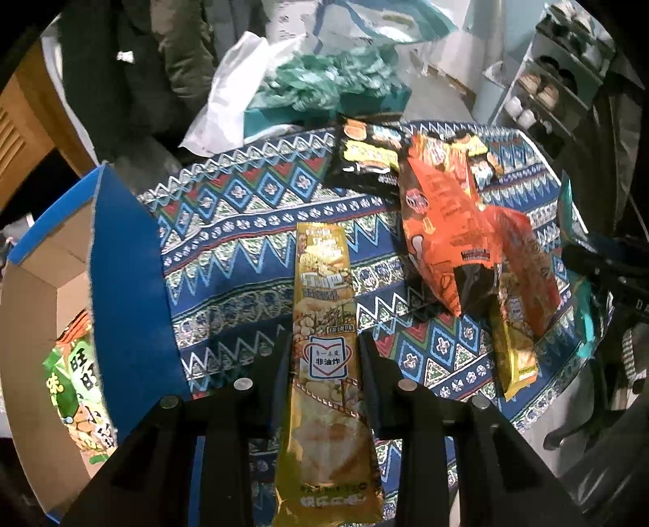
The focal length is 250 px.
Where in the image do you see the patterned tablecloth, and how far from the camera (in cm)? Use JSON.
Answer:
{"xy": [243, 227], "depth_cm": 22.1}

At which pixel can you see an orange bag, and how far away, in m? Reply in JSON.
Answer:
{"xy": [442, 227], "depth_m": 0.184}

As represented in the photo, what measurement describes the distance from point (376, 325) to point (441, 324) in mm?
66

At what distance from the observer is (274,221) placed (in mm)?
232

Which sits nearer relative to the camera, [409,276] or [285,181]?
[409,276]

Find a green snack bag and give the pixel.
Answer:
(77,397)

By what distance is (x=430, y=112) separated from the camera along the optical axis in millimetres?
946

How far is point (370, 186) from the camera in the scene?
25.2 cm

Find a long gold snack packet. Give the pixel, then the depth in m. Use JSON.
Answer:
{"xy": [325, 324], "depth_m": 0.121}

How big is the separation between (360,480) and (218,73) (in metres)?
0.488

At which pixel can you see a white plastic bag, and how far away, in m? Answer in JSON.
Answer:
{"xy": [231, 97], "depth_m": 0.308}

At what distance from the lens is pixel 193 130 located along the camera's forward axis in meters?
0.357

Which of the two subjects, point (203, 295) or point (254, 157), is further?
point (254, 157)

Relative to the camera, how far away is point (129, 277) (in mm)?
144

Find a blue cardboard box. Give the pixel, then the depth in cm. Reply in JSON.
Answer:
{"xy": [122, 260], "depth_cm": 14.0}

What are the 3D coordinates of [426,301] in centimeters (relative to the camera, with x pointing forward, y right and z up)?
(22.2, 9.9, -2.8)

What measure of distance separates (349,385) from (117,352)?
5.09 inches

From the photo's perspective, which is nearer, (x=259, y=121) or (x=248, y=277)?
(x=248, y=277)

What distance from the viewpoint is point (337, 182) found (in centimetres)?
25.2

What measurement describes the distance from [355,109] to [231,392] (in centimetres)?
46.7

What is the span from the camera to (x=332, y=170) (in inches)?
9.58

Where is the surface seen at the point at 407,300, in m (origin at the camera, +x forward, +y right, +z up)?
(0.221, 0.079, -0.026)

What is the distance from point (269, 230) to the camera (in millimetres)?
227
